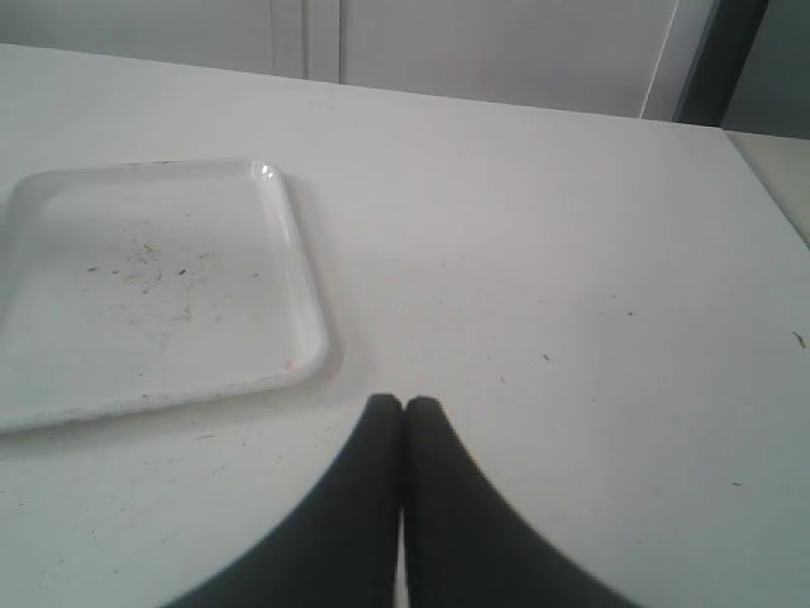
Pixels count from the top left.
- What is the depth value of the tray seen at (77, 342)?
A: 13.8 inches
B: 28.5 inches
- A
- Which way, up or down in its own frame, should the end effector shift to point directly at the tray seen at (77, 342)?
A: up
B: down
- B
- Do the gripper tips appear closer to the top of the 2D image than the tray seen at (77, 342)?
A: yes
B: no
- B
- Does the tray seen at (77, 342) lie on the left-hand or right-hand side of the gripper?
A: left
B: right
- A
